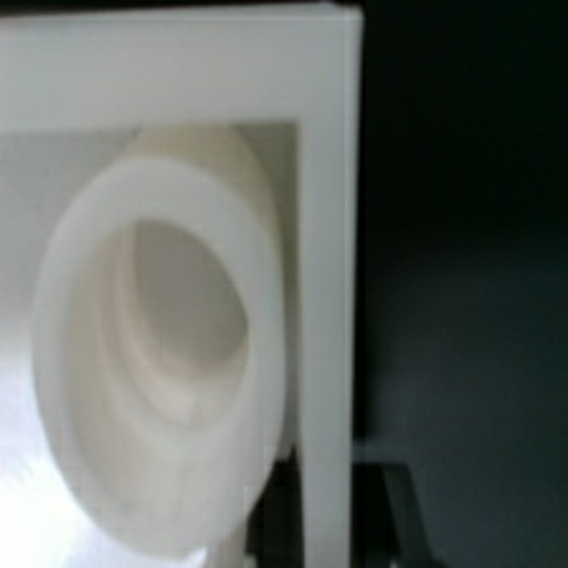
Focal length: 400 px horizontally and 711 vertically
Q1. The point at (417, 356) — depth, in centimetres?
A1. 9.7 centimetres

